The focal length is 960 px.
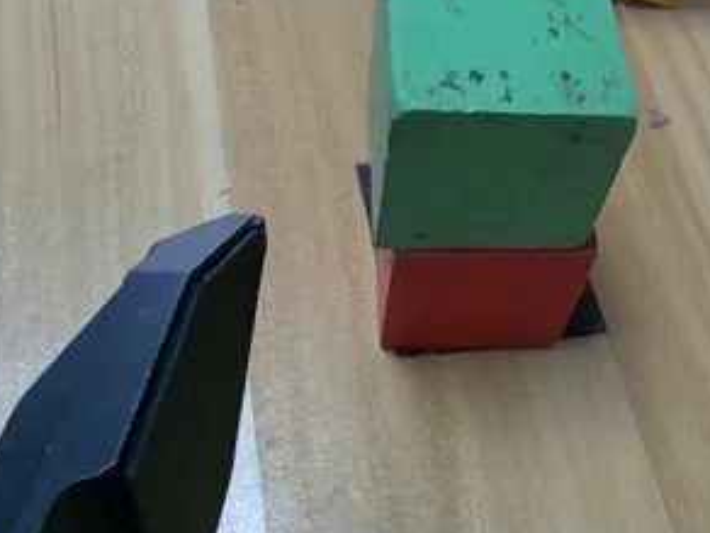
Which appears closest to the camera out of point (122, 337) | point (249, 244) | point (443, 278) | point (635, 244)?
point (122, 337)

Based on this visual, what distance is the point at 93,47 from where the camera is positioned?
257 millimetres

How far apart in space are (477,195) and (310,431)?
67mm

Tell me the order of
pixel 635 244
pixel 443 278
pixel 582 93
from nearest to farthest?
pixel 582 93 < pixel 443 278 < pixel 635 244

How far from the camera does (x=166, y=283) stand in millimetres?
102

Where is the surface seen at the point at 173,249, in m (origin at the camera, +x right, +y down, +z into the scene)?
(-0.020, -0.002, 0.112)

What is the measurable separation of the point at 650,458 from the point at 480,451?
0.121 ft

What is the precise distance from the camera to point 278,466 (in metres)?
0.20

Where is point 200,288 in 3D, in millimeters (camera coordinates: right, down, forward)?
(-16, 2, 102)

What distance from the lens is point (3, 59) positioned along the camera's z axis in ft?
0.83

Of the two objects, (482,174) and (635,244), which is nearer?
(482,174)

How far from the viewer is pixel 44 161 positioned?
23.6 cm

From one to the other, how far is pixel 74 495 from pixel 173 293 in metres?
0.03

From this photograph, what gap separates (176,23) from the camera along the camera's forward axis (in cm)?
26.3

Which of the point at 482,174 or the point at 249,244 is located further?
the point at 482,174

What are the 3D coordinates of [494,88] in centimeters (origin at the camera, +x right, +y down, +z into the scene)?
(2.2, -2.8, 14.9)

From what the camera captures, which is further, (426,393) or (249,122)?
(249,122)

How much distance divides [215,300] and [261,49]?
0.17m

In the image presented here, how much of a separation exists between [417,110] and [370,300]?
8.1cm

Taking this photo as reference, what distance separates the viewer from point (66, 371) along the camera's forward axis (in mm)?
92

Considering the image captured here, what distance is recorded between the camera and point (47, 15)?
26.1 centimetres

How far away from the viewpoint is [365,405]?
0.677 feet

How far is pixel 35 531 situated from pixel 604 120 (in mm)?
105
